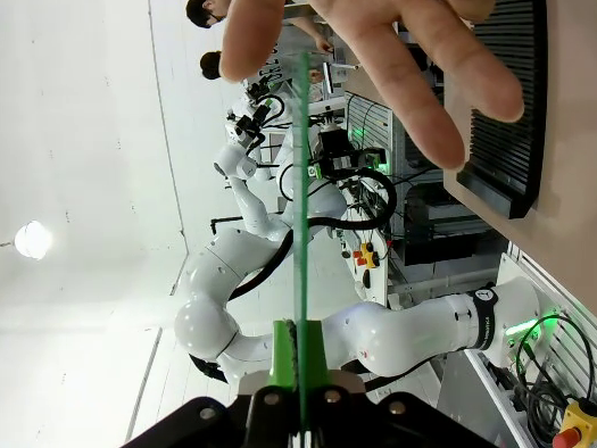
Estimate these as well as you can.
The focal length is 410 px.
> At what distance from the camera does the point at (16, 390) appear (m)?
~3.004 m
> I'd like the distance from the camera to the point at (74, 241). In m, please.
~5.040 m
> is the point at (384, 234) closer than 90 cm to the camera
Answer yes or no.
no
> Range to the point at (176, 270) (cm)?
~513.1 cm
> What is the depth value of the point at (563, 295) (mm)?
~649 mm
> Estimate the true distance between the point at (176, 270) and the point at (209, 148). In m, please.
~1.624 m
